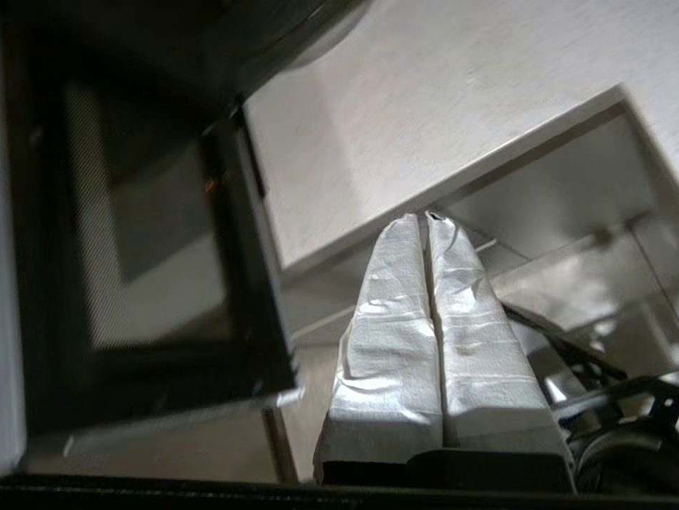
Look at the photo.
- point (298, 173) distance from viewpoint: 0.560 metres
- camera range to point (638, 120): 0.368 metres
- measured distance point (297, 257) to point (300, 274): 0.023 metres
